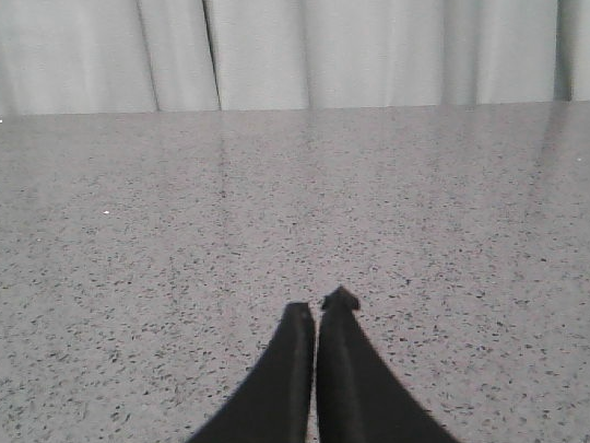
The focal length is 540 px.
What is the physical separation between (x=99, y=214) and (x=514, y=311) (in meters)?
0.281

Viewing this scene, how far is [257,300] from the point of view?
28.9cm

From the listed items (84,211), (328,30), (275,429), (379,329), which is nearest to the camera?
(275,429)

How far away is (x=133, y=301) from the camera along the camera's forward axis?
293mm

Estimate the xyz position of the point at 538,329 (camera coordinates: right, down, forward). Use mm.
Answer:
(116, 51, 258)

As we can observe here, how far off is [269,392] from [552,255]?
0.930ft

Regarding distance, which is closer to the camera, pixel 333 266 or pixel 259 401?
pixel 259 401

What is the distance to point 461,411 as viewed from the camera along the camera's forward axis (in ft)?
0.708

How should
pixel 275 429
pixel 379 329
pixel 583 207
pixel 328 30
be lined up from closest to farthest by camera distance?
pixel 275 429 < pixel 379 329 < pixel 583 207 < pixel 328 30

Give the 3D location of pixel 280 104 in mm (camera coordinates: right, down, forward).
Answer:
(-17, -137, 626)

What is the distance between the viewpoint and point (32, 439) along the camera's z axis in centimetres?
21.6

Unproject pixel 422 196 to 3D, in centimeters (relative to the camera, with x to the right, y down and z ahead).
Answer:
(9.5, -1.9, 40.0)

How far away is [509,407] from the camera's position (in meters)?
0.217

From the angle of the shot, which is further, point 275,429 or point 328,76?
point 328,76

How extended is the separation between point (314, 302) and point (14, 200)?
266 millimetres

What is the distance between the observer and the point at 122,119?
0.608 metres

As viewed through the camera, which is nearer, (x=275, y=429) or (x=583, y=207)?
(x=275, y=429)

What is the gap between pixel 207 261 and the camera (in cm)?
32.7

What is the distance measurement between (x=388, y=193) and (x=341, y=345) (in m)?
0.321

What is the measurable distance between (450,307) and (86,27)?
0.508 metres

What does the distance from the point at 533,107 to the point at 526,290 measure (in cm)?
38.6

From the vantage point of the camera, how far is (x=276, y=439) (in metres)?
0.069

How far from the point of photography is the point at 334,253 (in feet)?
1.082
